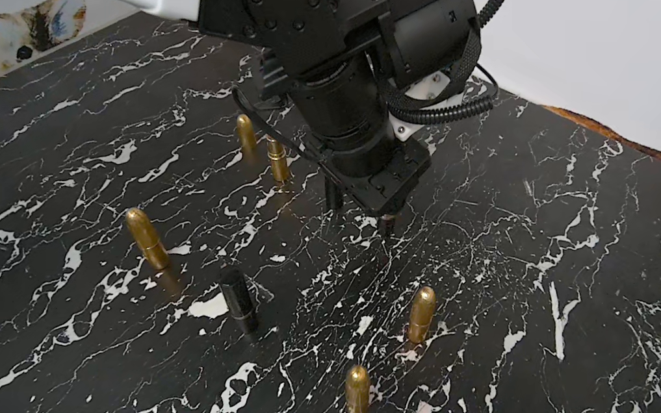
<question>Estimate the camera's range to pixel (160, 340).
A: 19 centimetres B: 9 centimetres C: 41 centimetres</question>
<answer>C</answer>
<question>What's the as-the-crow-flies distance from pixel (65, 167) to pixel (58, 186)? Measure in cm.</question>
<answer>3 centimetres</answer>
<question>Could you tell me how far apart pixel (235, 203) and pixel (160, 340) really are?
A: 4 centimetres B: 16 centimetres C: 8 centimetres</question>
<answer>B</answer>
